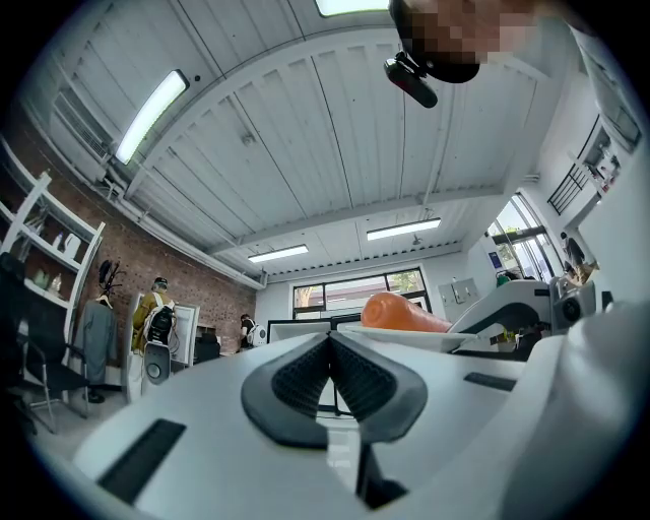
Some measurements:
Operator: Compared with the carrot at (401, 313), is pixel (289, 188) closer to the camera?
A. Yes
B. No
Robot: B
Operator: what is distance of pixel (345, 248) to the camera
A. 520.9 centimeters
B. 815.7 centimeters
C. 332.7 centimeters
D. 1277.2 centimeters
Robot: C
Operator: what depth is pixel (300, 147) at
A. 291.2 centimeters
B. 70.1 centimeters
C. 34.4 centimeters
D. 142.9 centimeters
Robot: D
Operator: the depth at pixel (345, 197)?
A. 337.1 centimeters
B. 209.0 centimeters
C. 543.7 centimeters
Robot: B
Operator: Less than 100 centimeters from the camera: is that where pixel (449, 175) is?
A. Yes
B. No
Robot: B
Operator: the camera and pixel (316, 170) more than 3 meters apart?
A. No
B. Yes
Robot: A
